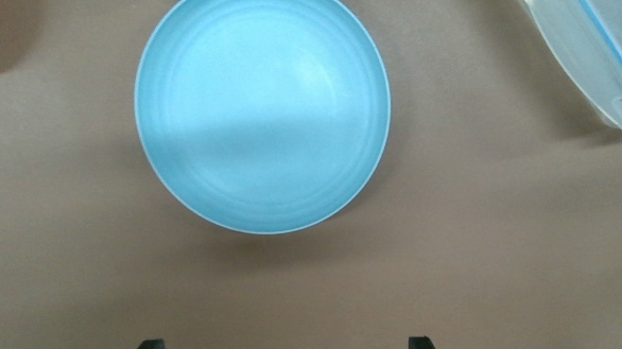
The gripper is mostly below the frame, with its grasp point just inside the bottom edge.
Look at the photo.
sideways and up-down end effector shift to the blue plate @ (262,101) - left 3.1 cm; up 11.5 cm
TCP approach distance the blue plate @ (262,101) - 19.0 cm
